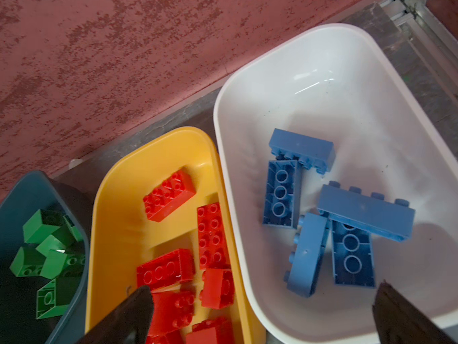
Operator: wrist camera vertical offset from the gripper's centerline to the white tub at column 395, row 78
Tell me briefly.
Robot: You need 0.067 m up.
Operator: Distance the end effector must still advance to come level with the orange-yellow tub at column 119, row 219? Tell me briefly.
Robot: About 0.163 m along the axis.
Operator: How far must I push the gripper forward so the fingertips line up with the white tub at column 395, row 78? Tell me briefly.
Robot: 0.128 m more.
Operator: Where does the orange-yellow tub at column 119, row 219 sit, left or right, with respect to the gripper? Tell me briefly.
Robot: Left.
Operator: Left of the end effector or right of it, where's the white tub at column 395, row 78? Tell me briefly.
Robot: That's right.
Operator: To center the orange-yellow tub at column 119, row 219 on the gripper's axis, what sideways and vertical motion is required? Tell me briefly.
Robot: Shift 0.169 m left and 0.088 m down.
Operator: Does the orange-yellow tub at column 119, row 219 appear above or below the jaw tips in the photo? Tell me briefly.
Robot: In the photo, the orange-yellow tub at column 119, row 219 is above the jaw tips.
